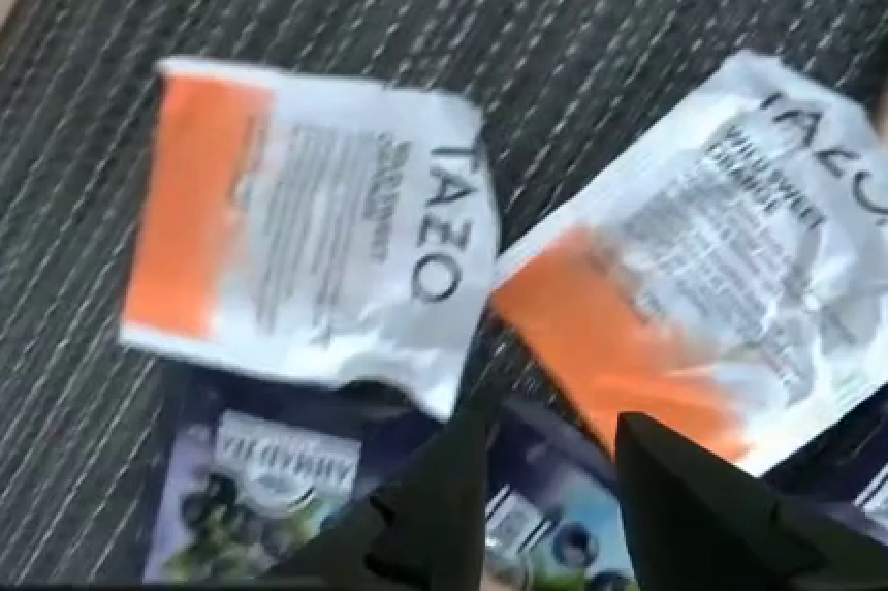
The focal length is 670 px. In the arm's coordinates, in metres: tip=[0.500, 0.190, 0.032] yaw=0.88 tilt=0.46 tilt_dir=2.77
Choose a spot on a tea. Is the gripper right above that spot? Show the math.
Tea: pixel (732, 261)
Spot straight below the gripper: (571, 424)
Gap right in the image ≈ 0.031 m
Gap up in the image ≈ 0.031 m
Image right, in the arm's axes = (cos(yaw), sin(yaw)) = (cos(0.88), sin(0.88)) = (0.637, 0.771)
Image up, in the arm's axes = (-sin(yaw), cos(yaw)) = (-0.771, 0.637)
Move = gap right × image right + gap up × image up = 0.031 × (0.637, 0.771) + 0.031 × (-0.771, 0.637) = (-0.004, 0.044) m
Goal = tip + move = (0.500, 0.190) + (-0.004, 0.044) = (0.496, 0.234) m
Distance to move = √((-0.004)² + 0.044²) = 0.044 m
Lined up (within 0.02 m)? 0.044 ≥ 0.02, so no
